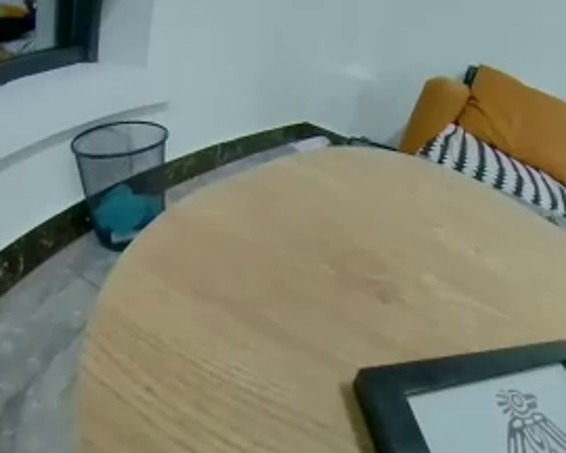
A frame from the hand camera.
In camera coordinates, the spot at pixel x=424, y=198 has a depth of 0.294 m.
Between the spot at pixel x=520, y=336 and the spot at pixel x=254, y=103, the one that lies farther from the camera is the spot at pixel x=254, y=103.
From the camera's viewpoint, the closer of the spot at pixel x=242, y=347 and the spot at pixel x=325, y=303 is the spot at pixel x=242, y=347.
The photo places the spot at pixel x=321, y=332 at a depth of 0.142 m.
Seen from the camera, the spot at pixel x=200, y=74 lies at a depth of 1.085 m.
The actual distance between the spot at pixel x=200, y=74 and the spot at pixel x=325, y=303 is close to 1.102 m.
